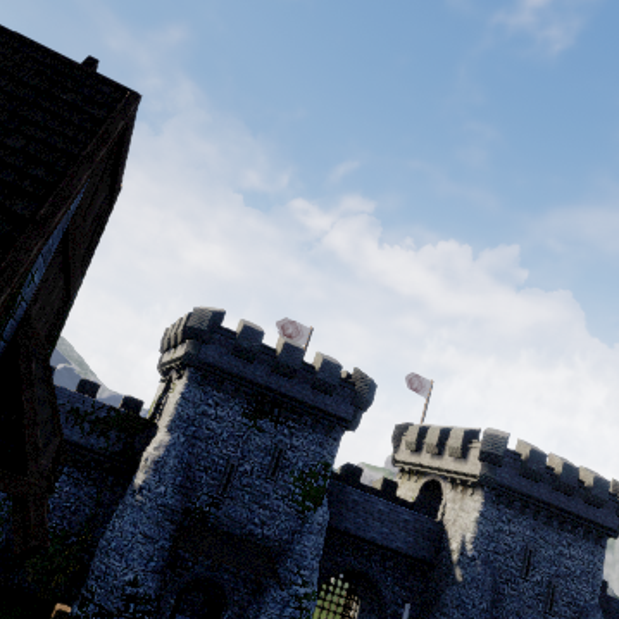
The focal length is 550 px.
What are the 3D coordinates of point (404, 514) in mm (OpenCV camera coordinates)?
(5702, 13061, 36796)

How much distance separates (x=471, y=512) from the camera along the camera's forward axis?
36.3 m

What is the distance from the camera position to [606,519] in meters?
38.9

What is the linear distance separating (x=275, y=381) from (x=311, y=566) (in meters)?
10.0

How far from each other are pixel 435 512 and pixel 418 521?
5.24m

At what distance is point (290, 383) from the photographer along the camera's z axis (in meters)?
31.6

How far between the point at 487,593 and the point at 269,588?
1336 cm

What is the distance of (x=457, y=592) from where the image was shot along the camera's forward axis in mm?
34585

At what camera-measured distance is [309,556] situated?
1211 inches

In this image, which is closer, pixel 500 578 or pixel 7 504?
pixel 7 504

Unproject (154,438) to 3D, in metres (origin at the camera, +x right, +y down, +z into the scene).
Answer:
(-8.57, 7.04, 29.31)

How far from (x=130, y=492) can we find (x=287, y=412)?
9.50m

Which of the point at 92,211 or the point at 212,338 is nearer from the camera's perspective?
the point at 92,211

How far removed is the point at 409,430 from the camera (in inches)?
1729

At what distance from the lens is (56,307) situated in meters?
8.11

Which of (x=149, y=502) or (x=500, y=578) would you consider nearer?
(x=149, y=502)

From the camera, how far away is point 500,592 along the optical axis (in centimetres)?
3547

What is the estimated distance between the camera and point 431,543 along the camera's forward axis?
122 ft

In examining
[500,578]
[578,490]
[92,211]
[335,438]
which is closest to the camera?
[92,211]

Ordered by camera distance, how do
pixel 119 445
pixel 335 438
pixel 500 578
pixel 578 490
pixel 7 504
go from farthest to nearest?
pixel 578 490, pixel 500 578, pixel 335 438, pixel 119 445, pixel 7 504

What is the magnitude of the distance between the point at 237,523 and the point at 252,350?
30.1ft

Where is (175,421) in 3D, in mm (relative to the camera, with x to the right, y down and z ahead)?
(-7378, 6040, 29131)

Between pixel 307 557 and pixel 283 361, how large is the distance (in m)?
10.6
